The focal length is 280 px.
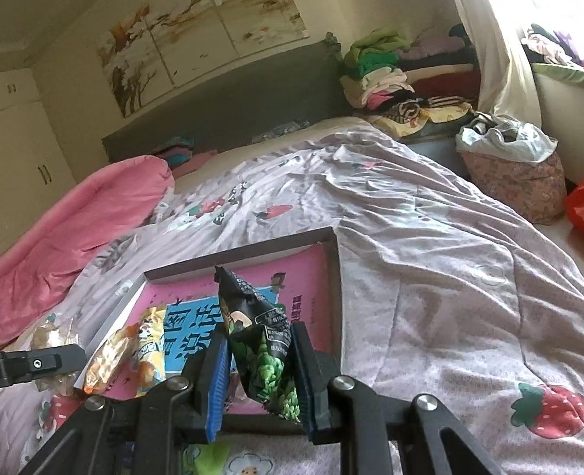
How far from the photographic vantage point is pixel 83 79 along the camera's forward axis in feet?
6.16

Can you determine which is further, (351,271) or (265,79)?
(265,79)

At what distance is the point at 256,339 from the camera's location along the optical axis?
0.10m

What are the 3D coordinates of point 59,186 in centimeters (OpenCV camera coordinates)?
(-239.6, -59.7, 212.5)

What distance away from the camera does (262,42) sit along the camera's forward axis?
1.82 meters

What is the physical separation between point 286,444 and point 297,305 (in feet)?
0.46

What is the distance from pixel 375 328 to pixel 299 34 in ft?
7.56

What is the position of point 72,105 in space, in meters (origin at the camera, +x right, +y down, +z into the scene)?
(-2.232, -1.463, 1.984)

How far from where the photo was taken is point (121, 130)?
2.08 metres

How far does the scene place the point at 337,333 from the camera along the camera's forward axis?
220 millimetres

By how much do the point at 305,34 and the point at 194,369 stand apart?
2.38m

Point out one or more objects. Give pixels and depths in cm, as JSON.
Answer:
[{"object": "box", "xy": [243, 253], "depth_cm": 36.4}]

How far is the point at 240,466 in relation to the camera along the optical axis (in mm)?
142

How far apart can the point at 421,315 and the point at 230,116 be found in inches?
83.49

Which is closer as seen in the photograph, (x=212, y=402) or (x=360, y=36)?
(x=212, y=402)

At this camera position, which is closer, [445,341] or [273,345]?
[273,345]

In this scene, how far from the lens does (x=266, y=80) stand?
1.86 meters

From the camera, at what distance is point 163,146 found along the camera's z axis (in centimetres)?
200.6
